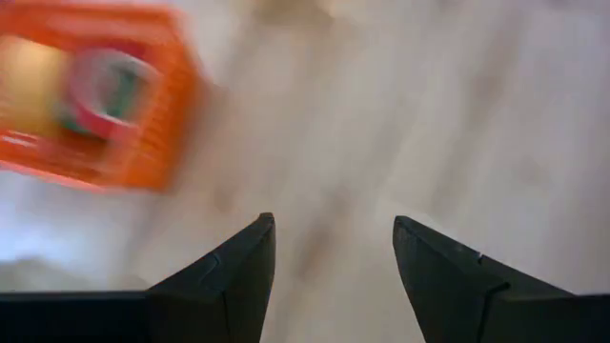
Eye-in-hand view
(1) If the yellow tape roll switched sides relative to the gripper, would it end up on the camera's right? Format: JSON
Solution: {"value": "yes"}
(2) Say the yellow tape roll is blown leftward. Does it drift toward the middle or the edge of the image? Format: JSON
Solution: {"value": "the edge"}
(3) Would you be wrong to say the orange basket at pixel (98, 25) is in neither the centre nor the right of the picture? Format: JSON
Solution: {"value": "no"}
